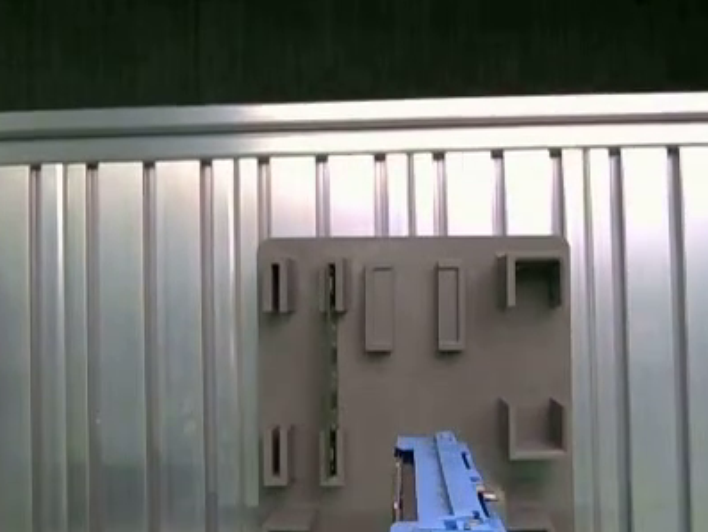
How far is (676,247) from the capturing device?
18.19 inches

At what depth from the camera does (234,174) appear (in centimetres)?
48.9

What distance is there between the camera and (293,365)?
1.541 ft

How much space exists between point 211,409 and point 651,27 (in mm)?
1175

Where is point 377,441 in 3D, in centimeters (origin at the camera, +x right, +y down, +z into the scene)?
(1.6, 11.5, 45.9)

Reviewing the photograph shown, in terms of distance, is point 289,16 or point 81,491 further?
point 289,16

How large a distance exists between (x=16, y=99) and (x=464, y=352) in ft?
4.005

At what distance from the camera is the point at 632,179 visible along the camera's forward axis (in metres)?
0.467

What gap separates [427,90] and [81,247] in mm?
942

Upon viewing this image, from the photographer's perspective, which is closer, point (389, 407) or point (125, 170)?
point (389, 407)

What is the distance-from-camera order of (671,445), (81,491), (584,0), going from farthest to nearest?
(584,0)
(81,491)
(671,445)

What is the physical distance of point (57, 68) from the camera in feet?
4.523

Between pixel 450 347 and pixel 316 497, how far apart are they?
0.433 feet

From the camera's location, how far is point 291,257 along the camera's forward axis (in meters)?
0.468

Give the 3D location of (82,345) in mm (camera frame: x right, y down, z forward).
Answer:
(-184, 54, 491)

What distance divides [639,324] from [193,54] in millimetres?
1114

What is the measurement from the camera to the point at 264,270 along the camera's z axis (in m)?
0.454

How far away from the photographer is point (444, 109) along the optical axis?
47.8 cm

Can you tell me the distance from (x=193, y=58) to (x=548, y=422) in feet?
3.679

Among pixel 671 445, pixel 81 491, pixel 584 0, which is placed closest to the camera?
pixel 671 445

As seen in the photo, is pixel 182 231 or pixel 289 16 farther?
pixel 289 16

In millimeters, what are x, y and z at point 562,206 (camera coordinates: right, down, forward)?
(141, -40, 470)

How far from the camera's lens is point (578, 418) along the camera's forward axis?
1.511ft
